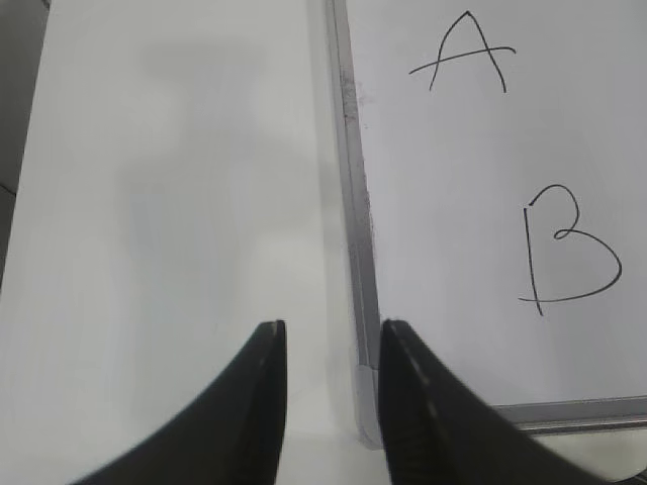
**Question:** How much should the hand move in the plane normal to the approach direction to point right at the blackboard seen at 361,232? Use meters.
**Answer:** To center the blackboard seen at 361,232 on the tool axis, the gripper moves 0.026 m right and 0.071 m down.

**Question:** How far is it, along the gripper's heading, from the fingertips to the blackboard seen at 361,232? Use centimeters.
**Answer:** Roughly 25.8 cm ahead of the tips.

